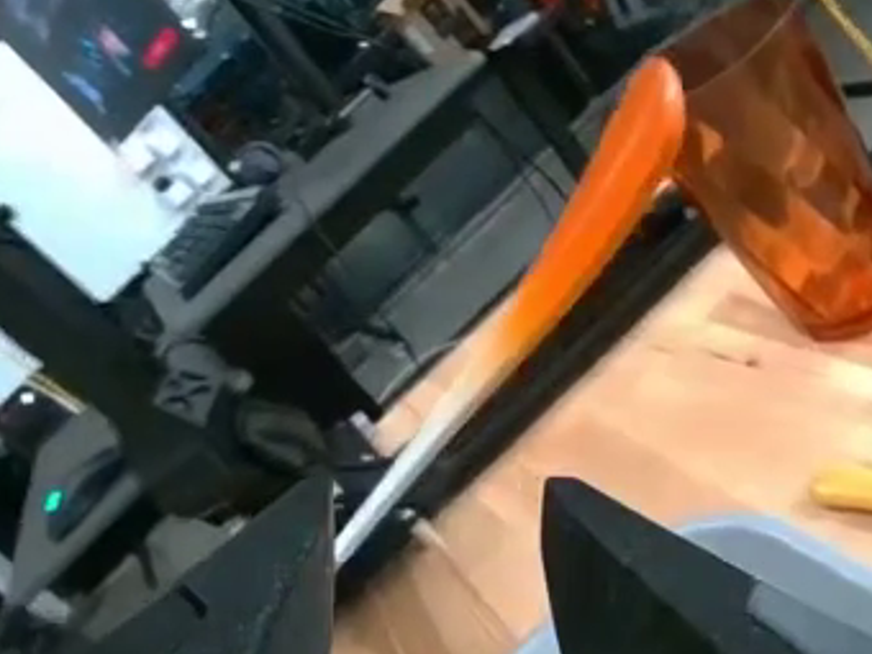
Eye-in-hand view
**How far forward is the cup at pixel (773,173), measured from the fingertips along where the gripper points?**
28.7 cm

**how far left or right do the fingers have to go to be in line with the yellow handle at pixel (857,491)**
right by 18.8 cm

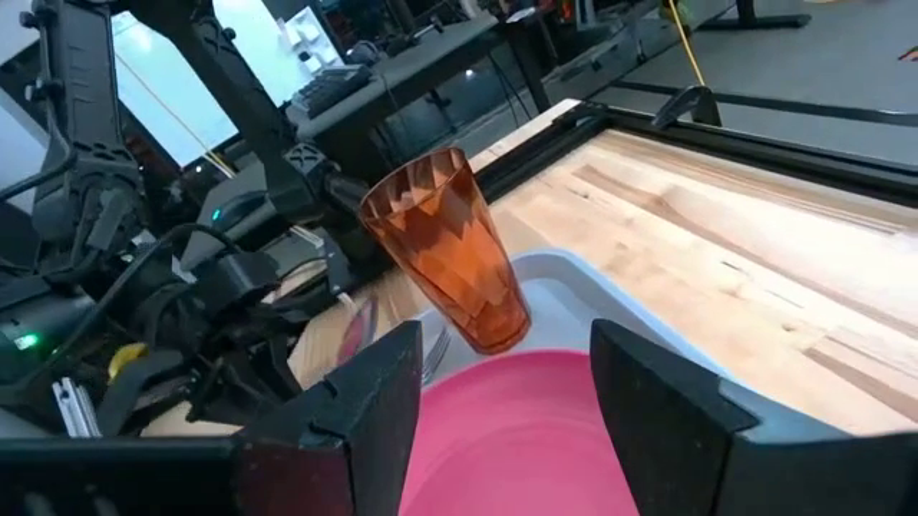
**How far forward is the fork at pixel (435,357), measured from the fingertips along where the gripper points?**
26.5 cm

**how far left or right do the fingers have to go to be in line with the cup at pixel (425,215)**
left by 3.9 cm

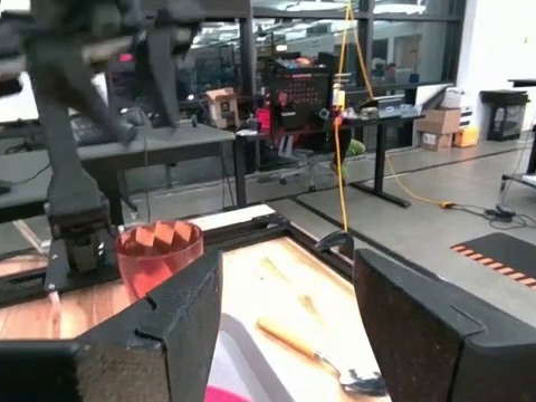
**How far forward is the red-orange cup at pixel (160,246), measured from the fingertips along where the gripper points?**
26.1 cm

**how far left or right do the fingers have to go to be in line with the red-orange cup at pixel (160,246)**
left by 11.9 cm

